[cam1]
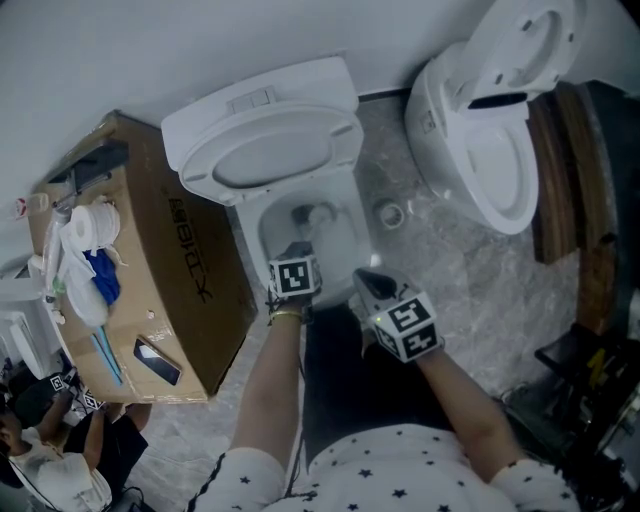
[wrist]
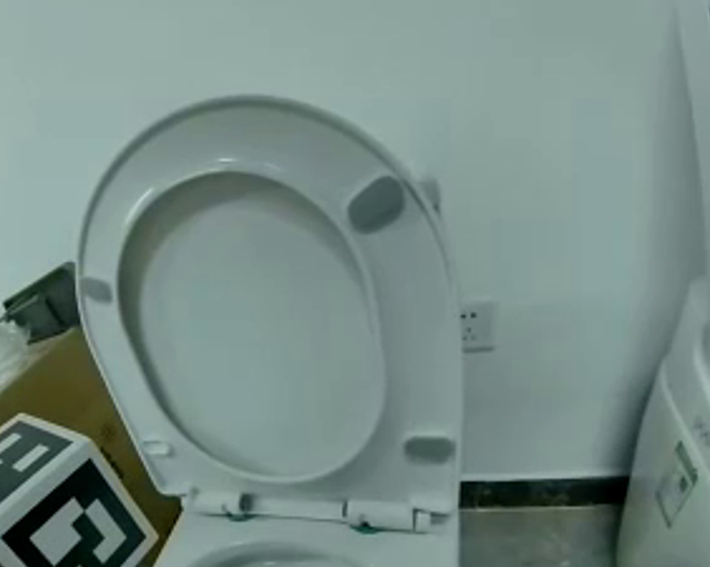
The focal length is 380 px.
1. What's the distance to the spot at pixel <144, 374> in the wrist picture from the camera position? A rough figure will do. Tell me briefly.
Somewhere near 0.34 meters.
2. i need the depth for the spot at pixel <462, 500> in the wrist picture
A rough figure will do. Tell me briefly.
Depth: 0.77 meters.
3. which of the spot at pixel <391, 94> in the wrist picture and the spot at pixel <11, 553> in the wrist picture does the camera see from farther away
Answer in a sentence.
The spot at pixel <391, 94> in the wrist picture is the farther one.
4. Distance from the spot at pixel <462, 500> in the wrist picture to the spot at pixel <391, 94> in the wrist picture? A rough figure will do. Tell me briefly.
Somewhere around 0.75 meters.
